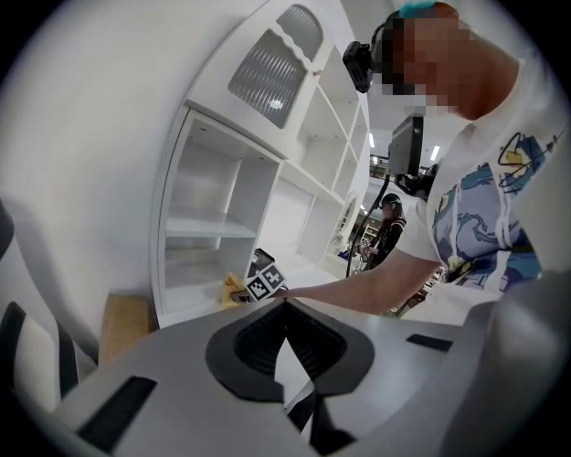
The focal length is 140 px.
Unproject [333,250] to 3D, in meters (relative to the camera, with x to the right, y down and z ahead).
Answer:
(0.583, 0.275, 1.625)

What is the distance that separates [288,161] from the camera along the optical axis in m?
0.403

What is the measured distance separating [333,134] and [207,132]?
2.146 feet

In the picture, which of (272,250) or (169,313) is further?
(272,250)

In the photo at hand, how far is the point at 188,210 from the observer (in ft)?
1.368

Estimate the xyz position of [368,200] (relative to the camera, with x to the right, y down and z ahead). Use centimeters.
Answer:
(289.8, -98.2, 433.7)

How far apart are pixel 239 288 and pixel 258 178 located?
36.9 cm

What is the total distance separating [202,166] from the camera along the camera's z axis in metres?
0.431

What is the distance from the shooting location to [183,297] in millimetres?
353

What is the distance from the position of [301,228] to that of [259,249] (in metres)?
0.444

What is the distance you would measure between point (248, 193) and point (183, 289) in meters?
0.404

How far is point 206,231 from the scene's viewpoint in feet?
1.015

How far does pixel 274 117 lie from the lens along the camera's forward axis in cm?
29.7

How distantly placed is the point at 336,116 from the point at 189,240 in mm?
830

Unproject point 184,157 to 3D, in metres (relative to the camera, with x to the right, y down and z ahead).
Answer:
(-0.340, -0.239, 0.373)

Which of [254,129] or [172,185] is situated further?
[254,129]

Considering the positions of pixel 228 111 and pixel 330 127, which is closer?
pixel 228 111

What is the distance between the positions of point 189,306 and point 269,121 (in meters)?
0.568

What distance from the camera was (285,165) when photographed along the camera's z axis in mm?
453

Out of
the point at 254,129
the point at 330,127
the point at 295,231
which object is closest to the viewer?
the point at 254,129

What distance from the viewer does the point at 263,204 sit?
424 millimetres

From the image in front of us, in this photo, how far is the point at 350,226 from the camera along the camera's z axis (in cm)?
226.6

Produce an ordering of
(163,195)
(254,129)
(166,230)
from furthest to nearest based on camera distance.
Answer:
(254,129) → (166,230) → (163,195)
